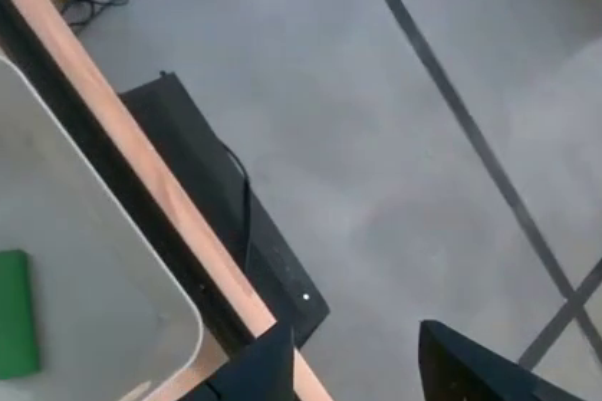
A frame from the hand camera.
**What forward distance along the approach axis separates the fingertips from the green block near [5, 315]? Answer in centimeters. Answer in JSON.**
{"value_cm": 14.8}

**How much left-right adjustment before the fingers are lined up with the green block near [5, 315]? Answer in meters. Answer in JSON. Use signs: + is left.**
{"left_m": 0.196}

